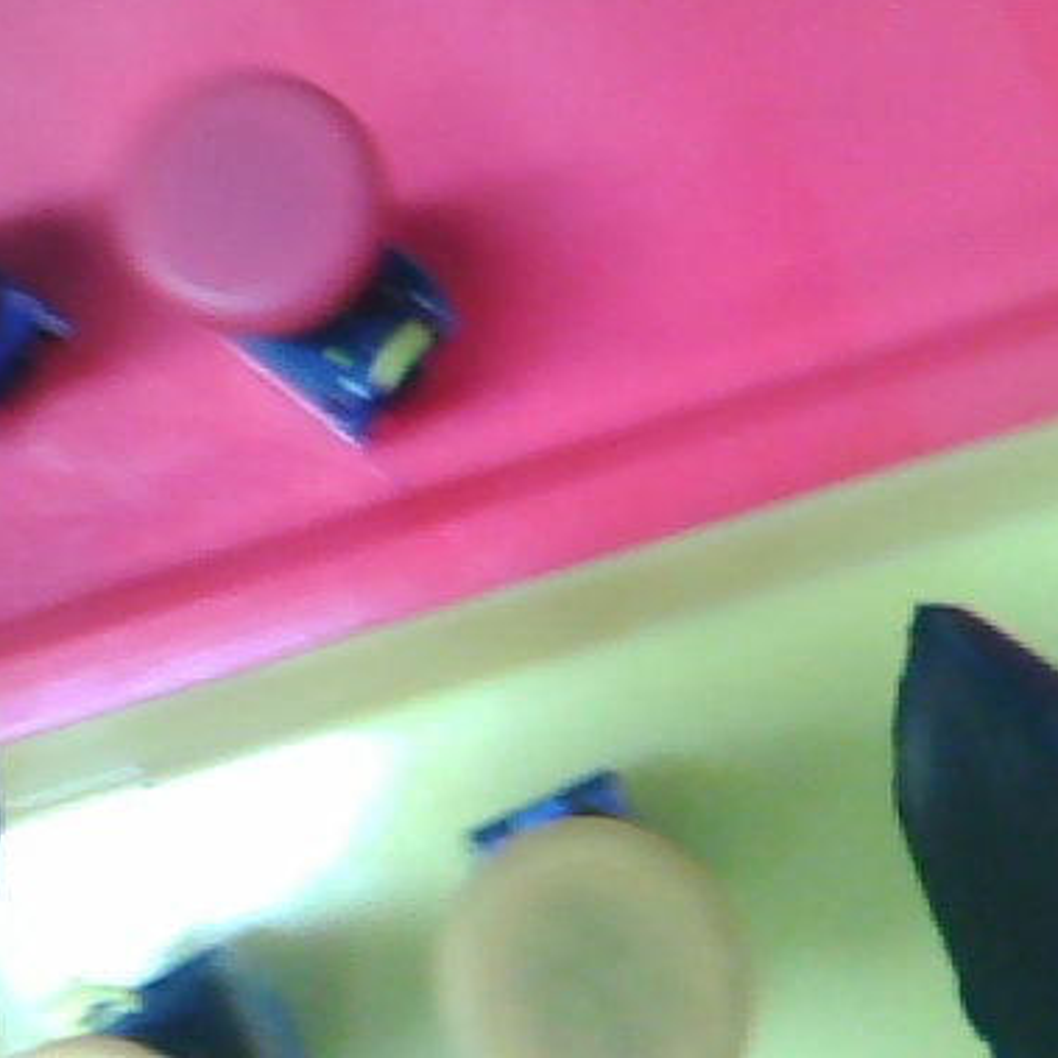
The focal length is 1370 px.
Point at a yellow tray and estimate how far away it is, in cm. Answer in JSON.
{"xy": [286, 808], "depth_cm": 24.5}
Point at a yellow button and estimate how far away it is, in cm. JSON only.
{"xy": [590, 944], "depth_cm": 16.6}
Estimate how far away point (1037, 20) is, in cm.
26.5
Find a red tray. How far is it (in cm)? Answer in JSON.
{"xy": [844, 87], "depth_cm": 26.6}
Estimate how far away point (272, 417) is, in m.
0.26
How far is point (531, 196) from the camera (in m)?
0.27
